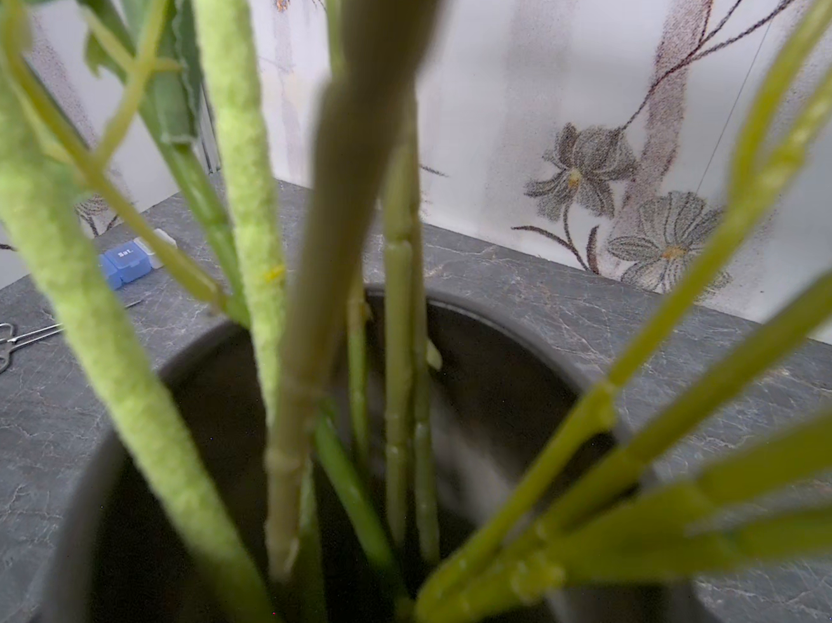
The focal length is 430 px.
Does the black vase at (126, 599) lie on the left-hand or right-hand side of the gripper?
Left
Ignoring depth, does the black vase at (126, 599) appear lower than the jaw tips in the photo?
Yes
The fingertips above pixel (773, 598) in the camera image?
Yes
